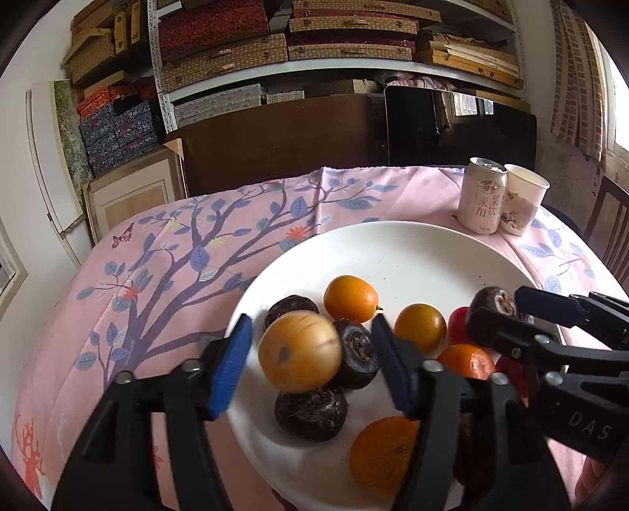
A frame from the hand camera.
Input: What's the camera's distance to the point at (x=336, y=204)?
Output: 0.339 m
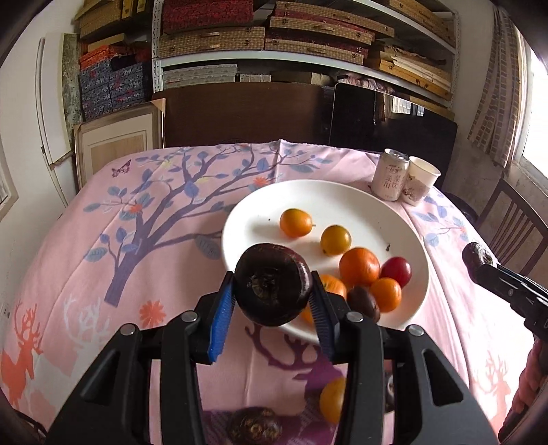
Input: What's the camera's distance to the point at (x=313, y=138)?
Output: 1.042 m
